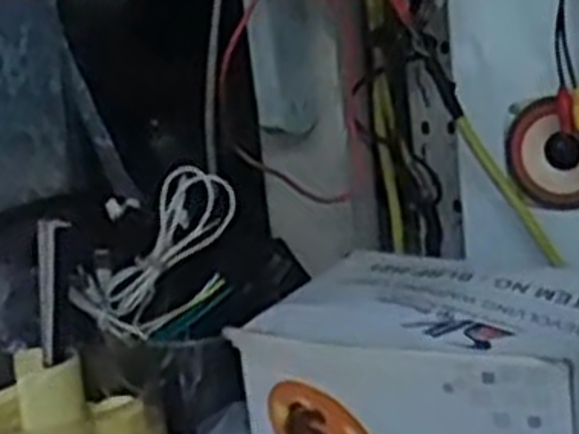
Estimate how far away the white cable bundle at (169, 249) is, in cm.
67.1
